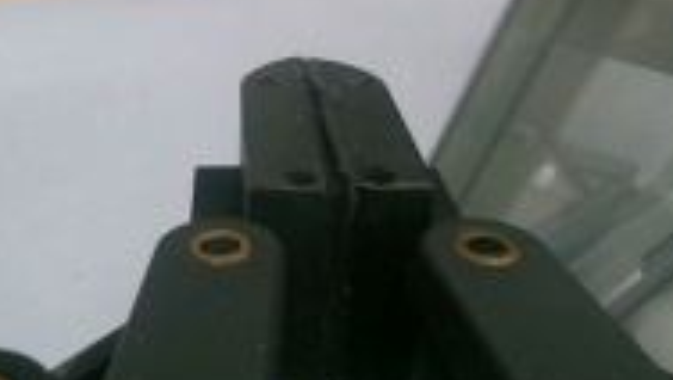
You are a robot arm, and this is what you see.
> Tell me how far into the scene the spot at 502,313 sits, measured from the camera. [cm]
7.0
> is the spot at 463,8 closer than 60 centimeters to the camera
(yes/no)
Yes
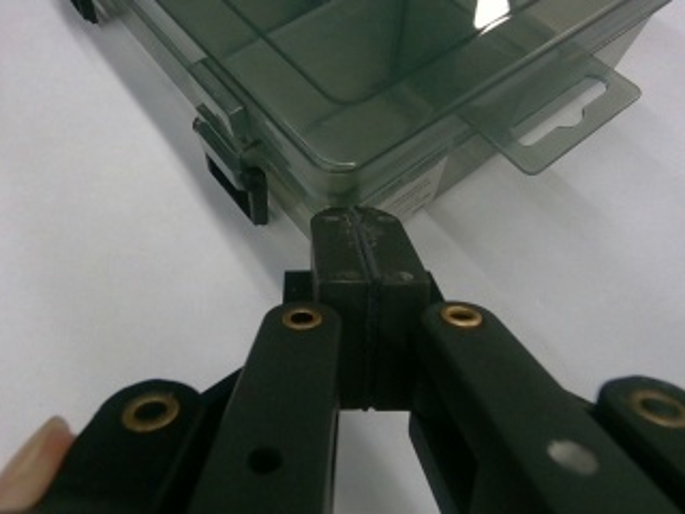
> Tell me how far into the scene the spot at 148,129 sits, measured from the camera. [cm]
15.6
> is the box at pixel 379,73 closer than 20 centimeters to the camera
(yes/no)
Yes
